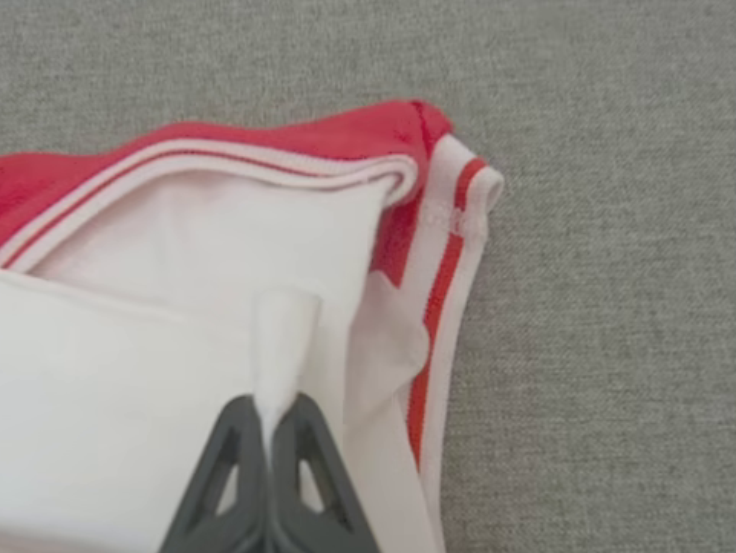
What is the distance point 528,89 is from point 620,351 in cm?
7.1

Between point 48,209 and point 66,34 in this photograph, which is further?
point 66,34

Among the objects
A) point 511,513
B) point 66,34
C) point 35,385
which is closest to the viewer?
point 35,385

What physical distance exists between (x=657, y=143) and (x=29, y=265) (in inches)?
5.72

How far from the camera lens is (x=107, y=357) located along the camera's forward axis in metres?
0.13

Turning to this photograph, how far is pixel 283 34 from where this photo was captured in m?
0.21

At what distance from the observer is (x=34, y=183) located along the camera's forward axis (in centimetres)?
16.7

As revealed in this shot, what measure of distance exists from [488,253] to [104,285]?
0.09 metres

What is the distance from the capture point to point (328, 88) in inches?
7.86

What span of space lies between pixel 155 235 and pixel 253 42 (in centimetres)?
7.7

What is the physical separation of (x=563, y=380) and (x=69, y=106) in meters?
0.14

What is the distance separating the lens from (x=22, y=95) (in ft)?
0.66

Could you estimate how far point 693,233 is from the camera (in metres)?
0.18

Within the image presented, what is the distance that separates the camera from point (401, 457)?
0.14 m

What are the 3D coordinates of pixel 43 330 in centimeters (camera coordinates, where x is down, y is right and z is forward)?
(0.9, -6.0, 13.4)

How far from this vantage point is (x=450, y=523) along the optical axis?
0.15 metres

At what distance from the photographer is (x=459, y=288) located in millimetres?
170

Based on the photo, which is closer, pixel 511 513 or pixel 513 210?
pixel 511 513

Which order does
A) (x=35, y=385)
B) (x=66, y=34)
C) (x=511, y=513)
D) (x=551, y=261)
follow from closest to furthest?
(x=35, y=385) → (x=511, y=513) → (x=551, y=261) → (x=66, y=34)

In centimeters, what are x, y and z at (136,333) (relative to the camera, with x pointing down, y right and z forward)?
(1.0, -4.3, 13.7)

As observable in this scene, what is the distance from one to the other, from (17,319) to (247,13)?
115mm

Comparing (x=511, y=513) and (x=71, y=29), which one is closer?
(x=511, y=513)

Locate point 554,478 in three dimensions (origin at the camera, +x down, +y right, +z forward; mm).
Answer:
(41, 38, 155)
